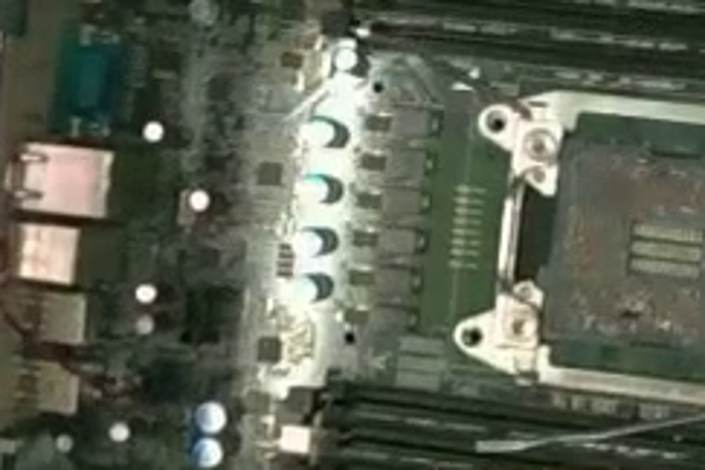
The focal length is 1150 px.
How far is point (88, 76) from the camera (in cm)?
30.2
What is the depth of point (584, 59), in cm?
29.7
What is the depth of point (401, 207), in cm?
29.9
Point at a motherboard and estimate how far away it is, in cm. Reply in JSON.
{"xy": [425, 175], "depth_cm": 30.1}
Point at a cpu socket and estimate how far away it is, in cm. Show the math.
Pixel: (683, 239)
Opposite edges: (651, 399), (683, 102)
Size in the image = sqrt((683 - 651)**2 + (399 - 102)**2) = 299 px
Physical size ~ 7.7 cm
Depth = focal length * physical size / size in the image = 1150 * 7.7 / 299 = 29.6 cm
